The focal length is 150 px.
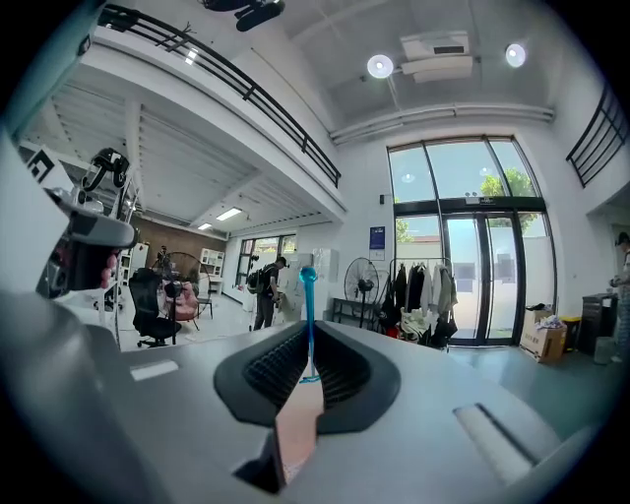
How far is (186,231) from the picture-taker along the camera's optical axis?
177.43 inches

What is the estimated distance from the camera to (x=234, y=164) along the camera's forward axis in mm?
2005

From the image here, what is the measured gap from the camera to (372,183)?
307.9 cm

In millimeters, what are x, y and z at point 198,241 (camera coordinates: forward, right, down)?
(4856, -4592, -286)

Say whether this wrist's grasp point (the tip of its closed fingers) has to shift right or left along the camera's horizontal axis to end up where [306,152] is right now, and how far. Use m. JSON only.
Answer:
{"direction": "left", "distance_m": 0.185}

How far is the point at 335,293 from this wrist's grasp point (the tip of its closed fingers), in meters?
2.959

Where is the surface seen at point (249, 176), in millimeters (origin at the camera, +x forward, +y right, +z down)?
(2159, -1097, -1182)

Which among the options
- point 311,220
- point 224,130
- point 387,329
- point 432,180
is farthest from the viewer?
point 311,220

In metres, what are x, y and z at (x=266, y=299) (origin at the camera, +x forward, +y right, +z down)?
(2.494, -0.901, 0.907)

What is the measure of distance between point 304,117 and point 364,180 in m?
1.996

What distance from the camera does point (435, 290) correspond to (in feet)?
5.950

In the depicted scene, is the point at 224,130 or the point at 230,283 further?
the point at 230,283

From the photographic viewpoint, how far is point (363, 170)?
3.269 meters

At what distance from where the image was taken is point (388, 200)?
2.814 meters

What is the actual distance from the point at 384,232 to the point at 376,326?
67.67 inches

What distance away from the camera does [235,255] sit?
537.3 centimetres

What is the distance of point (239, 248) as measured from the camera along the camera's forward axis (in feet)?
17.701

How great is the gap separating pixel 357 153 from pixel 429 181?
1.942m

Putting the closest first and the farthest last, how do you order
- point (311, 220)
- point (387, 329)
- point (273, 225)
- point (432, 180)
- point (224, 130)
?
point (224, 130), point (387, 329), point (432, 180), point (311, 220), point (273, 225)

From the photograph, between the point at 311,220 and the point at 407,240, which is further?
the point at 311,220

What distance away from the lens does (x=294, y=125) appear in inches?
86.48

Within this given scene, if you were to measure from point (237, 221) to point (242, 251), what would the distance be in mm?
1353

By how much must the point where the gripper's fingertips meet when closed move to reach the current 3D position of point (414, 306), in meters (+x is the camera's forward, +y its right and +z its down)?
(1.850, 1.518, 0.835)

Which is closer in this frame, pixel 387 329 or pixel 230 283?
pixel 387 329

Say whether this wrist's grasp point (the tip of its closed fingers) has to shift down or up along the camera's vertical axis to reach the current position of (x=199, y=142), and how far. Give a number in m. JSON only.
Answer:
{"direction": "up", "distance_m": 1.524}

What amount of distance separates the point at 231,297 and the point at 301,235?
12.831 ft

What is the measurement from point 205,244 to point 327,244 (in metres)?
4.968
